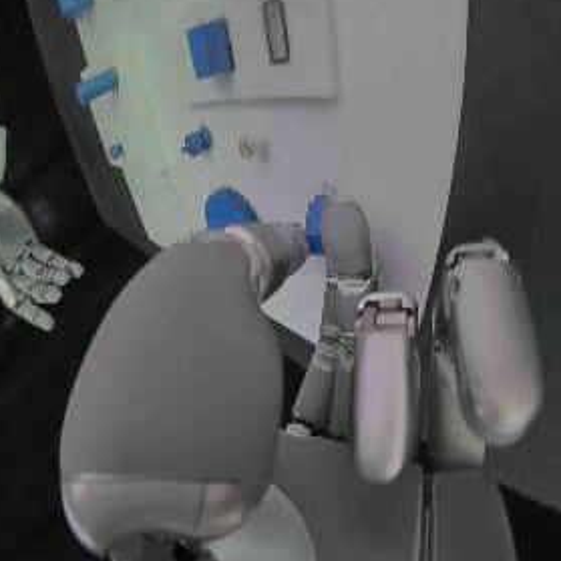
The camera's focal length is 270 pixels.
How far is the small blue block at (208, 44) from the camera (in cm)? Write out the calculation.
Actual span ≈ 2.2 cm
Edges: (205, 26), (215, 75)
Apparent span = √((215 − 205)² + (75 − 26)²) = 50 px
Depth = focal length × actual span / apparent span = 270 × 2.2 / 50 = 11.9 cm
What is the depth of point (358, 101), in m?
0.110
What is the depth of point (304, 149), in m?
0.144
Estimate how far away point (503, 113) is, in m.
0.074
